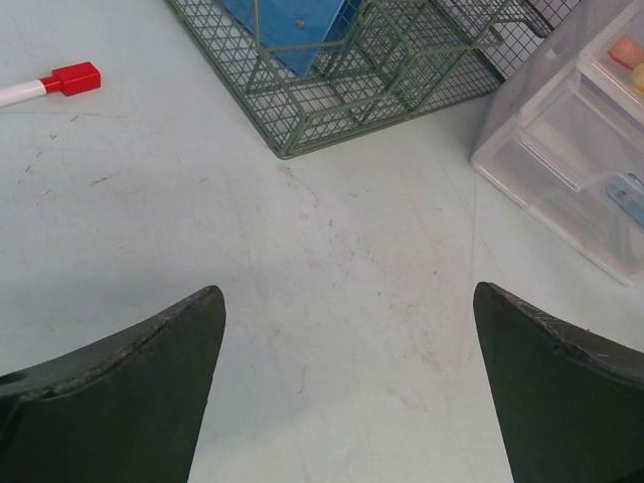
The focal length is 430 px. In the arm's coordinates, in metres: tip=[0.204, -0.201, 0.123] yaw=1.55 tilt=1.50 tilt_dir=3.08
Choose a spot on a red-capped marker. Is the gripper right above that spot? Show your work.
Red-capped marker: pixel (72, 79)
Spot straight below the gripper: (248, 384)
Offset right in the image ≈ -0.138 m
Offset up in the image ≈ 0.162 m
Image right, in the arm's axes = (cos(yaw), sin(yaw)) = (cos(1.55), sin(1.55)) = (0.021, 1.000)
Image up, in the arm's axes = (-sin(yaw), cos(yaw)) = (-1.000, 0.021)
Move = offset right × image right + offset up × image up = -0.138 × (0.021, 1.000) + 0.162 × (-1.000, 0.021) = (-0.165, -0.135) m
Target = tip + move = (0.204, -0.201) + (-0.165, -0.135) = (0.039, -0.336) m
Length of the move = √((-0.165)² + (-0.135)²) = 0.213 m
Lined up (within 0.02 m)? 0.213 ≥ 0.02, so no
